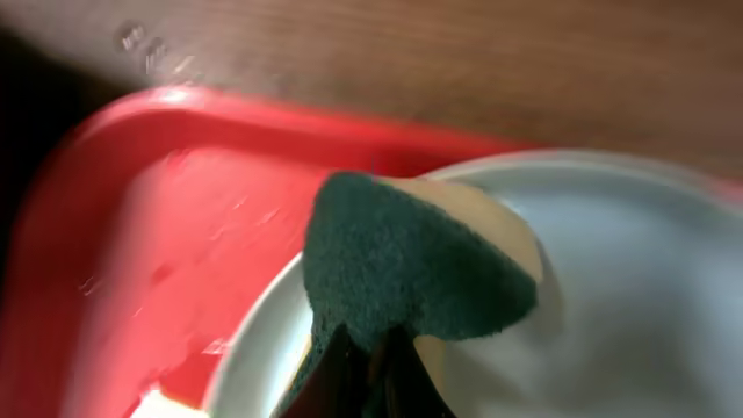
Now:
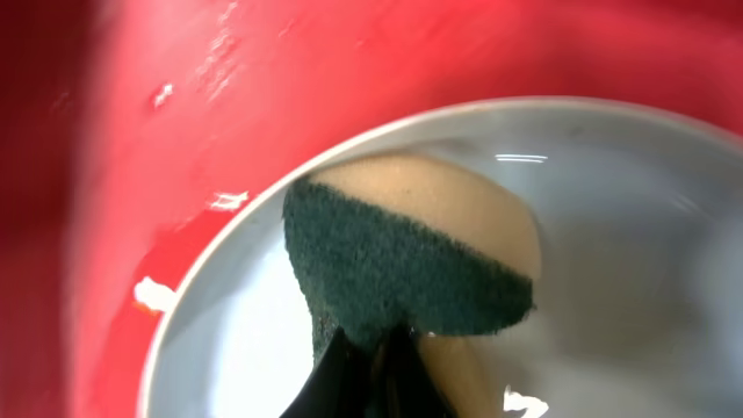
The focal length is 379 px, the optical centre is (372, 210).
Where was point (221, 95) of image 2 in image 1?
[221, 262]
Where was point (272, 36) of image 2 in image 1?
[263, 218]
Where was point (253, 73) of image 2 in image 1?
[247, 246]
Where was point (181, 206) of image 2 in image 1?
[182, 352]
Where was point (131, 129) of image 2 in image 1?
[147, 289]
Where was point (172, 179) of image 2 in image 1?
[176, 329]
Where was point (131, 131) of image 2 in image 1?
[147, 290]
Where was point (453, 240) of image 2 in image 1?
moved
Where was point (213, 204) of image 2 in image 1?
[208, 351]
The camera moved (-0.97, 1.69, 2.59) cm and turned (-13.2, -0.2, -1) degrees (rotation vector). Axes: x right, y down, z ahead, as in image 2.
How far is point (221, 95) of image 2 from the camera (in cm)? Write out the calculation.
In image 1: (221, 262)
Lens distortion: small
Without the rotation = (221, 262) rotated by (13.2, 0.2, 1) degrees = (223, 172)
Disparity in y = 172 - 95 = 77 px
Pixels from centre = 172 - 210 = -38 px
Depth = (focal length · move down - pixels from centre · move ahead) / disparity = (379 · 1.69 - (-38) · 2.59) / 77 = (640.51 - (-98.42)) / 77 = 738.93 / 77 = 9.6 cm
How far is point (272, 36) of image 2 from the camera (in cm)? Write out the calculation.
In image 1: (263, 218)
Lens distortion: small
Without the rotation = (263, 218) rotated by (13.2, 0.2, 1) degrees = (263, 128)
Disparity in y = 128 - 36 = 92 px
Pixels from centre = 128 - 210 = -82 px
Depth = (focal length · move down - pixels from centre · move ahead) / disparity = (379 · 1.69 - (-82) · 2.59) / 92 = (640.51 - (-212.38)) / 92 = 852.89 / 92 = 9.3 cm
